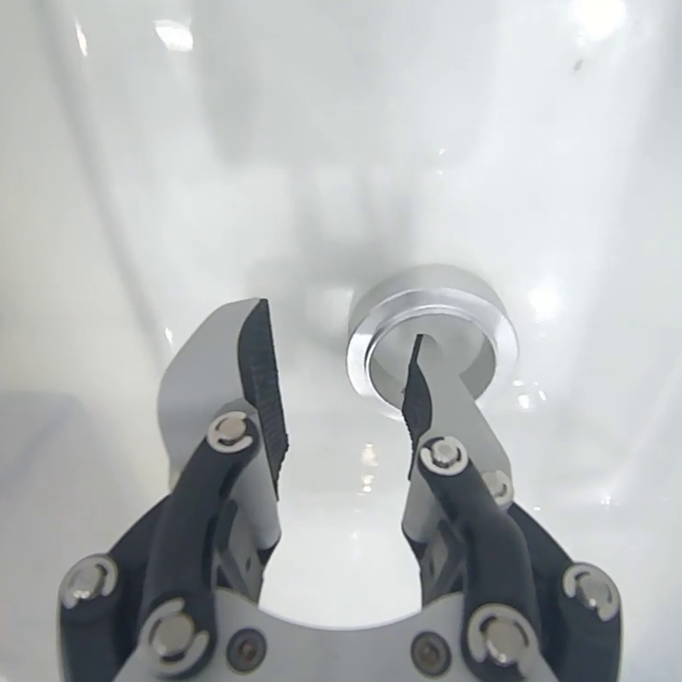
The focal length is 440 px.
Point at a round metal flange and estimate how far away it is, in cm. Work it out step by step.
Location: (447, 303)
Endpoints: (346, 357), (508, 318)
Size in pixels = √((508 − 346)² + (357 − 318)²) = 167 px
True size ≈ 4.8 cm
Distance from the camera = focal length × true size / size in pixels = 440 × 4.8 / 167 = 12.6 cm
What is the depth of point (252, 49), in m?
0.10
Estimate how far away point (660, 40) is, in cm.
8.9
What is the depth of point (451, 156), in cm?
10.6
